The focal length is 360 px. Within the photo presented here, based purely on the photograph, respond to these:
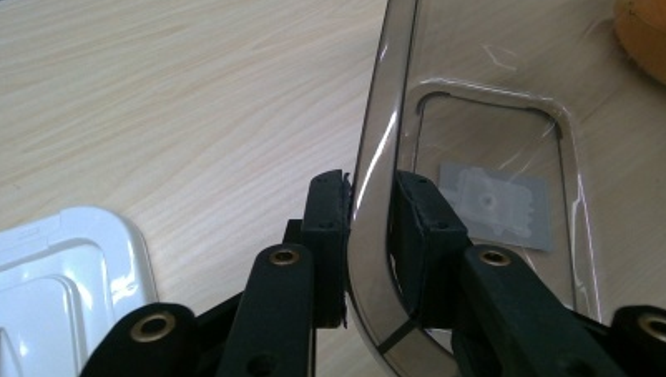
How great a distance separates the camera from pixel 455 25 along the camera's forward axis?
12.12 inches

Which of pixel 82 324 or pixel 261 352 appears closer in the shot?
pixel 261 352

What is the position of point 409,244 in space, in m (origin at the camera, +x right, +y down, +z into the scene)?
(0.018, 0.013, 0.084)

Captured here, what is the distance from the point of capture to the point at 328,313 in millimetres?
80

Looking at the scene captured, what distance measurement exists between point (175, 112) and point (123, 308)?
0.139m

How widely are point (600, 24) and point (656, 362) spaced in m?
0.366

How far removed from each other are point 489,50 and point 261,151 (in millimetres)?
205

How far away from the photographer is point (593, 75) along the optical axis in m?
0.284

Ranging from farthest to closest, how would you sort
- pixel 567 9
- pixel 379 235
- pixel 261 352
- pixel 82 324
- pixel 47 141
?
pixel 567 9
pixel 47 141
pixel 82 324
pixel 379 235
pixel 261 352

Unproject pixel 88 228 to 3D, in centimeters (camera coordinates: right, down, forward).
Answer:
(-14.2, 2.3, 21.2)

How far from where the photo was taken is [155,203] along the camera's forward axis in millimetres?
232

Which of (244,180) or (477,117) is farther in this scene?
(477,117)

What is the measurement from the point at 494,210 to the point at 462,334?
17.5cm

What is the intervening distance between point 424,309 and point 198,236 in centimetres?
17.6

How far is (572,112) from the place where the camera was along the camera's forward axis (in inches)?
10.49

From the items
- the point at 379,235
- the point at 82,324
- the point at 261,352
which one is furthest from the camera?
the point at 82,324

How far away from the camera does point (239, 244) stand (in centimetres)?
21.9

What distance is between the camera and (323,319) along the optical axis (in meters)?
0.081

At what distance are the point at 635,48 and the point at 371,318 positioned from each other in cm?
33.0

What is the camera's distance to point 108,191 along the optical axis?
23.5 cm

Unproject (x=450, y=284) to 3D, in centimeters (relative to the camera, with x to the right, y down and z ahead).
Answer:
(2.6, 2.1, 7.8)

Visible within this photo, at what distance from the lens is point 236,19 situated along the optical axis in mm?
311

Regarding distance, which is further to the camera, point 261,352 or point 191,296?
point 191,296
